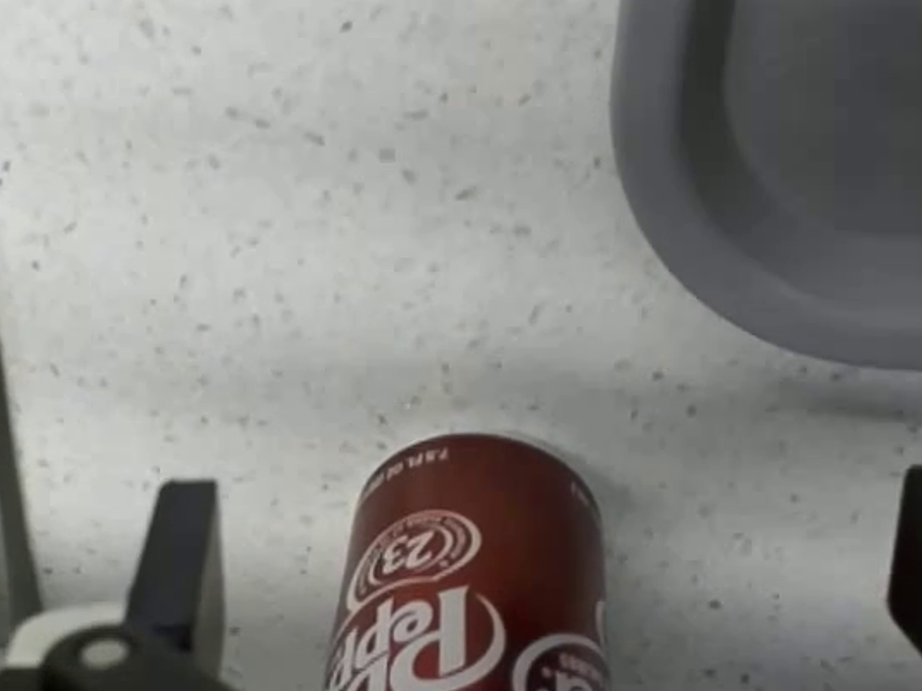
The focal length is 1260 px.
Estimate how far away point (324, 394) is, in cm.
28.3
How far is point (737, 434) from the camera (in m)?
0.27
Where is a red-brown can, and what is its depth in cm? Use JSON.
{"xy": [475, 602], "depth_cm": 23.6}
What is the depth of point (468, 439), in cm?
28.0
